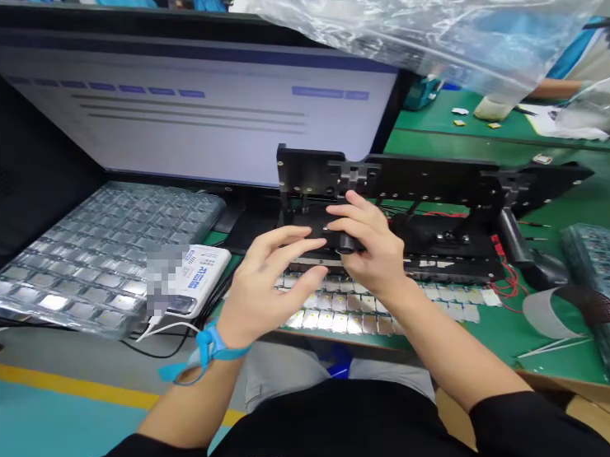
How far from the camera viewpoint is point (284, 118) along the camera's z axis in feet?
1.029

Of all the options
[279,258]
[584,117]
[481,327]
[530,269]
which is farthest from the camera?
[584,117]

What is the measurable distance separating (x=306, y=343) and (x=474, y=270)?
0.456 metres

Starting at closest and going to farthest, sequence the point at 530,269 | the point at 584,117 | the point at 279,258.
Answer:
the point at 279,258 → the point at 530,269 → the point at 584,117

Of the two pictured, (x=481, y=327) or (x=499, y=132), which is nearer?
(x=481, y=327)

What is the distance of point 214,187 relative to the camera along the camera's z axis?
0.510 meters

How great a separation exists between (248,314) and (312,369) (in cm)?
45.1

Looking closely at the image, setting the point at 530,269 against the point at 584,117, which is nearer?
the point at 530,269

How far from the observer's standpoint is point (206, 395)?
24.7 cm

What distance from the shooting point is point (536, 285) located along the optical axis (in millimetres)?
412

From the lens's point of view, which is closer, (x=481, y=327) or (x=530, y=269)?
(x=481, y=327)

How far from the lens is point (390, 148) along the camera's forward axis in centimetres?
74.1

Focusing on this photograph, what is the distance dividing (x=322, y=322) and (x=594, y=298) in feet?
1.395

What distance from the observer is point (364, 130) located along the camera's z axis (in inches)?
12.39

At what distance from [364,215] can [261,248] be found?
0.350 feet

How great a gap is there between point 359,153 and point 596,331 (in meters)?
0.494

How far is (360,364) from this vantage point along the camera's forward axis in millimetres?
557

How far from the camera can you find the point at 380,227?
0.249m

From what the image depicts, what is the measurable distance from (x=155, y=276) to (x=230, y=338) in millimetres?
235

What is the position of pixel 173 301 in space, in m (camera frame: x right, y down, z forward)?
(-0.190, 0.141, 0.364)

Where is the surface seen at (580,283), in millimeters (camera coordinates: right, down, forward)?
(453, 120, 412)

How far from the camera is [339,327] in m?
0.365

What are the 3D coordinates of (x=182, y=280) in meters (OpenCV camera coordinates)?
(-0.185, 0.106, 0.383)
